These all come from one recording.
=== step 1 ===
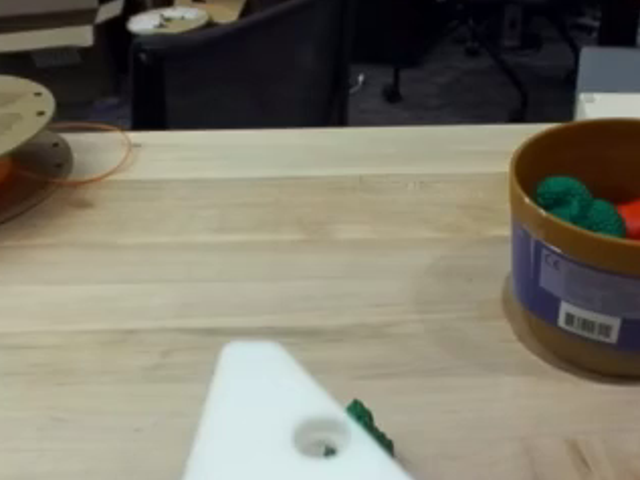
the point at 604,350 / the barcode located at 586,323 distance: 2.0 centimeters
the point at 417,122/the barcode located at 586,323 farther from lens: The point at 417,122
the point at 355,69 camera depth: 312.2 centimeters
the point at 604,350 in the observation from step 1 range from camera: 36.9 centimeters
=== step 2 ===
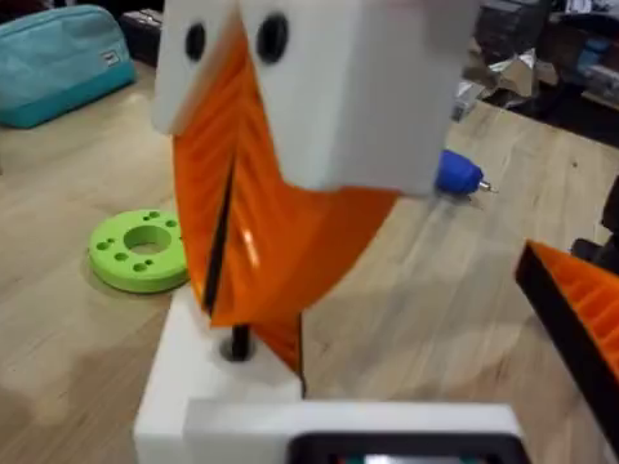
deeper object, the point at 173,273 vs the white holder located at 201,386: The point at 173,273
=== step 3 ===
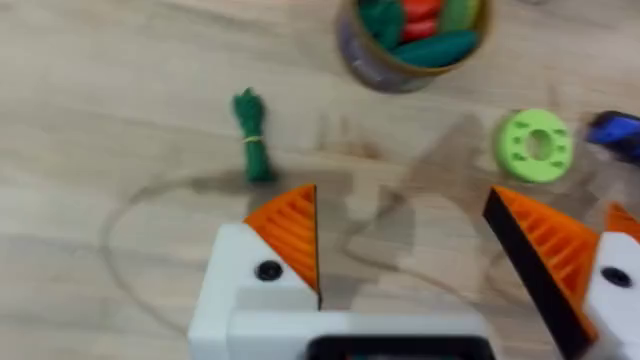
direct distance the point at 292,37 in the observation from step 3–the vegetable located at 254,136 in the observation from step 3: 12.7 centimeters
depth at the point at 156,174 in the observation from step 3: 38.5 centimeters
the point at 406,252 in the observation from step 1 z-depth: 49.9 centimeters
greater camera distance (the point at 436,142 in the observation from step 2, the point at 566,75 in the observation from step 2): The point at 566,75 in the observation from step 2
